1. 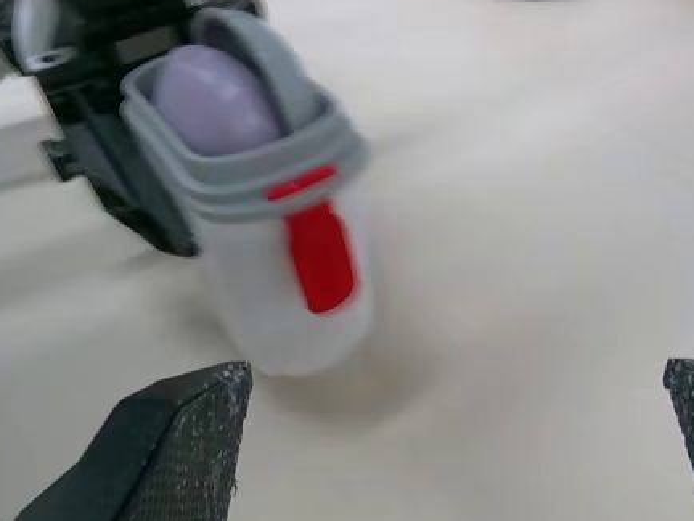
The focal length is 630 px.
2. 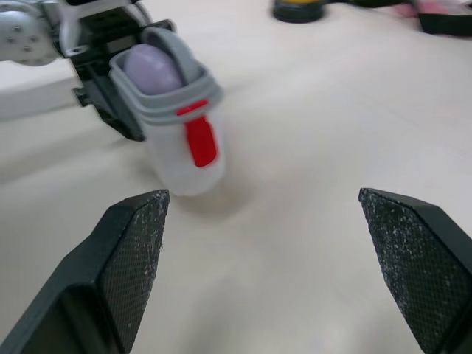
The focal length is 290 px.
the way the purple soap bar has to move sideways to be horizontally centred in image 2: right.
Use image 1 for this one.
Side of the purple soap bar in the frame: left.
